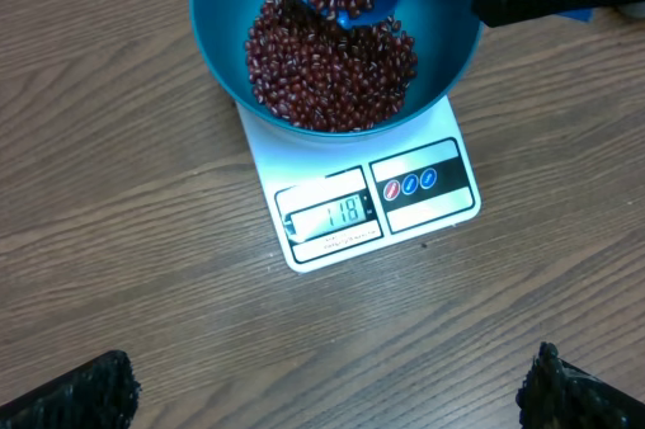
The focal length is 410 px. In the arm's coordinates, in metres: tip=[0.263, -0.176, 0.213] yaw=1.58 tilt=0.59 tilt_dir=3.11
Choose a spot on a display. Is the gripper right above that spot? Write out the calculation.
Display: pixel (338, 215)
Spot straight below the gripper: (327, 313)
Offset right in the picture ≈ 0.007 m
Offset up in the picture ≈ 0.073 m
Picture right, in the arm's axes = (cos(yaw), sin(yaw)) = (cos(1.58), sin(1.58)) = (-0.009, 1.000)
Picture up, in the arm's axes = (-sin(yaw), cos(yaw)) = (-1.000, -0.009)
Move = offset right * picture right + offset up * picture up = 0.007 * (-0.009, 1.000) + 0.073 * (-1.000, -0.009) = (-0.073, 0.006) m
New position = tip + move = (0.263, -0.176) + (-0.073, 0.006) = (0.190, -0.170) m
Length of the move = sqrt((-0.073)^2 + 0.006^2) = 0.073 m
Lined up (within 0.02 m)? 0.073 >= 0.02, so no
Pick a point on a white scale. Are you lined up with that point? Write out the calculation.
White scale: pixel (363, 192)
Spot straight below the gripper: (327, 313)
Offset right in the picture ≈ 0.025 m
Offset up in the picture ≈ 0.090 m
Picture right, in the arm's axes = (cos(yaw), sin(yaw)) = (cos(1.58), sin(1.58)) = (-0.009, 1.000)
Picture up, in the arm's axes = (-sin(yaw), cos(yaw)) = (-1.000, -0.009)
Move = offset right * picture right + offset up * picture up = 0.025 * (-0.009, 1.000) + 0.090 * (-1.000, -0.009) = (-0.090, 0.024) m
New position = tip + move = (0.263, -0.176) + (-0.090, 0.024) = (0.173, -0.152) m
Length of the move = sqrt((-0.090)^2 + 0.024^2) = 0.093 m
Lined up (within 0.02 m)? 0.093 >= 0.02, so no
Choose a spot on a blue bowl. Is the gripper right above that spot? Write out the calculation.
Blue bowl: pixel (439, 20)
Spot straight below the gripper: (327, 313)
Offset right in the picture ≈ 0.073 m
Offset up in the picture ≈ 0.200 m
Picture right, in the arm's axes = (cos(yaw), sin(yaw)) = (cos(1.58), sin(1.58)) = (-0.009, 1.000)
Picture up, in the arm's axes = (-sin(yaw), cos(yaw)) = (-1.000, -0.009)
Move = offset right * picture right + offset up * picture up = 0.073 * (-0.009, 1.000) + 0.200 * (-1.000, -0.009) = (-0.201, 0.071) m
New position = tip + move = (0.263, -0.176) + (-0.201, 0.071) = (0.062, -0.105) m
Length of the move = sqrt((-0.201)^2 + 0.071^2) = 0.213 m
Lined up (within 0.02 m)? 0.213 >= 0.02, so no
